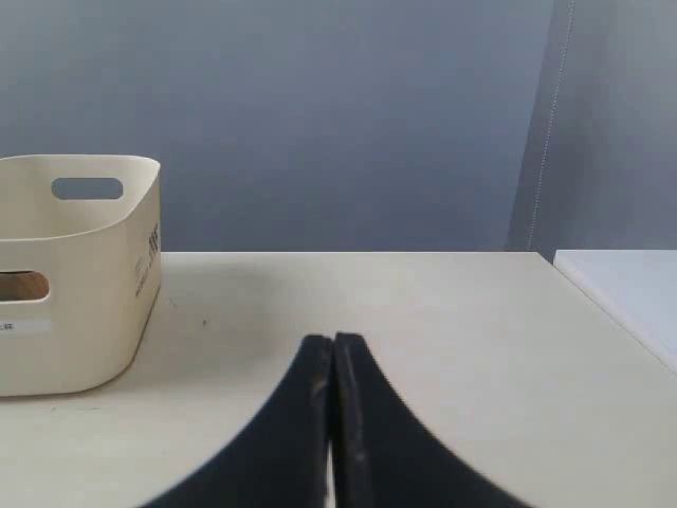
What depth would a depth sensor at the camera report for the point at (336,351)?
Answer:
About 10.5cm.
am i right that the point at (534,15) is further from camera than the point at (497,259)
Yes or no?
Answer:
Yes.
How much distance separates the camera from the point at (282,450)?
Answer:
About 7.2cm.
Estimate how far from the lens the point at (106,248) is.
Answer:
About 39.5cm.
Distance of the point at (615,116) from the lens?
Answer:
About 83.0cm.
